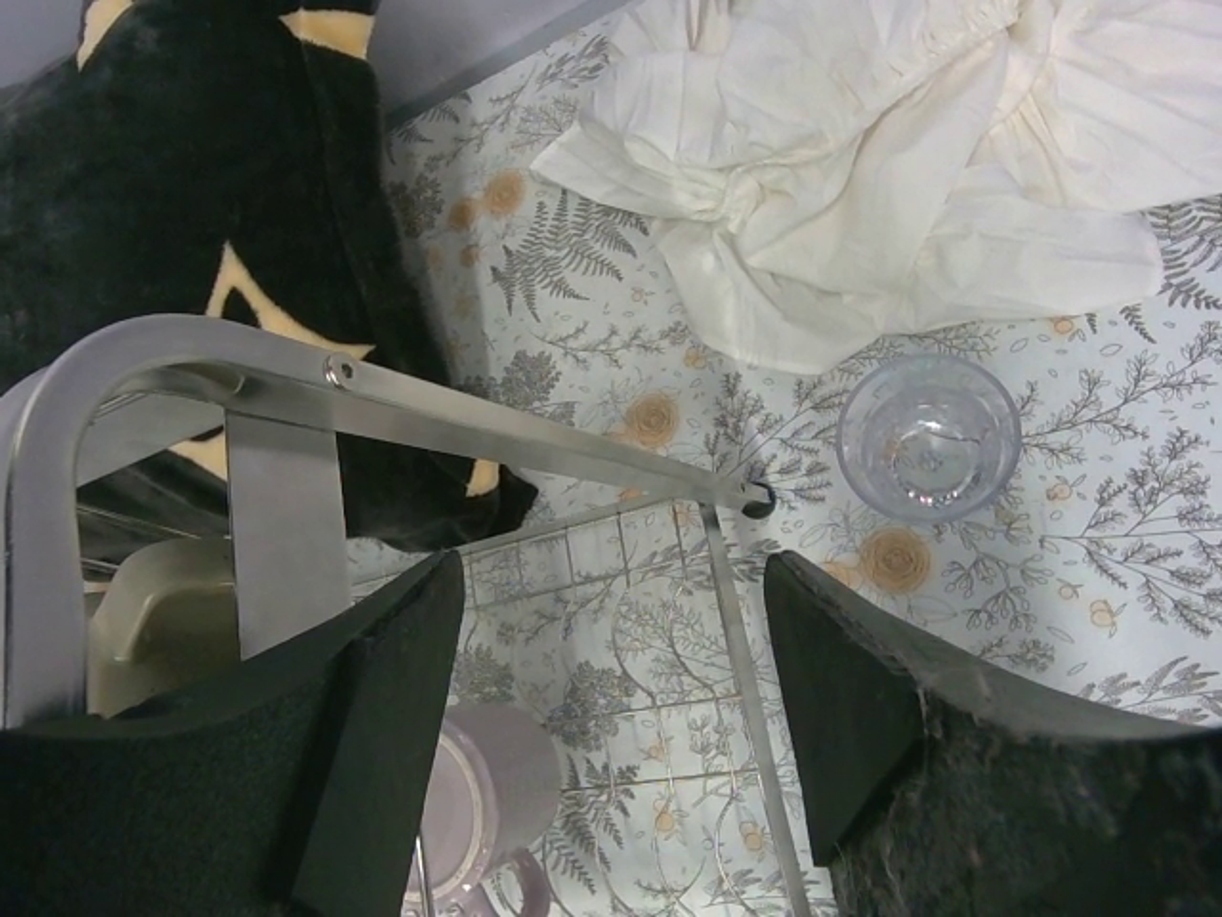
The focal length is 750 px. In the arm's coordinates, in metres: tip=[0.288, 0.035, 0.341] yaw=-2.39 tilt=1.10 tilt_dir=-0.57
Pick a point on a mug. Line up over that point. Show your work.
Mug: pixel (493, 784)
Spot straight below the gripper: (861, 586)
Offset right in the image ≈ -0.171 m
Offset up in the image ≈ -0.104 m
Image right, in the arm's axes = (cos(yaw), sin(yaw)) = (cos(-2.39), sin(-2.39)) = (-0.731, -0.683)
Image up, in the arm's axes = (-sin(yaw), cos(yaw)) = (0.683, -0.731)
Move = offset right × image right + offset up × image up = -0.171 × (-0.731, -0.683) + (-0.104) × (0.683, -0.731) = (0.054, 0.193) m
Target = tip + move = (0.288, 0.035) + (0.054, 0.193) = (0.342, 0.228) m
Length of the move = √(0.054² + 0.193²) = 0.200 m
Lined up before the move (within 0.02 m)? 0.200 ≥ 0.02, so no
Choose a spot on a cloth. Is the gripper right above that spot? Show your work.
Cloth: pixel (854, 172)
Spot straight below the gripper: (861, 586)
Offset right in the image ≈ 0.018 m
Offset up in the image ≈ 0.230 m
Image right, in the arm's axes = (cos(yaw), sin(yaw)) = (cos(-2.39), sin(-2.39)) = (-0.731, -0.683)
Image up, in the arm's axes = (-sin(yaw), cos(yaw)) = (0.683, -0.731)
Move = offset right × image right + offset up × image up = 0.018 × (-0.731, -0.683) + 0.230 × (0.683, -0.731) = (0.144, -0.180) m
Target = tip + move = (0.288, 0.035) + (0.144, -0.180) = (0.432, -0.145) m
Length of the move = √(0.144² + (-0.180)²) = 0.231 m
Lined up (within 0.02 m)? 0.231 ≥ 0.02, so no
